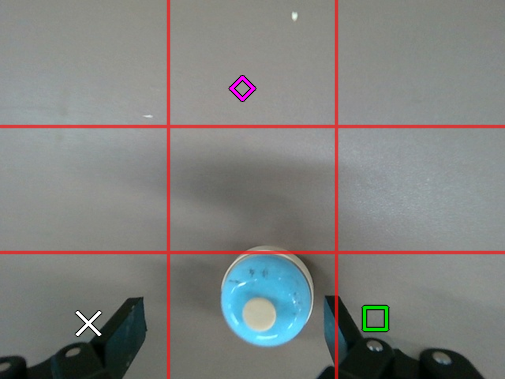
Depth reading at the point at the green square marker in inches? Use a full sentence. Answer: The point at the green square marker lies at roughly 8.1 inches from the camera.
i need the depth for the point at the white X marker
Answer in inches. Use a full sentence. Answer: The distance from the camera to the point at the white X marker comes out to 9.8 inches.
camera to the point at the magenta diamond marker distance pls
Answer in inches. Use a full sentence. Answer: The distance from the camera to the point at the magenta diamond marker comes out to 8.6 inches.
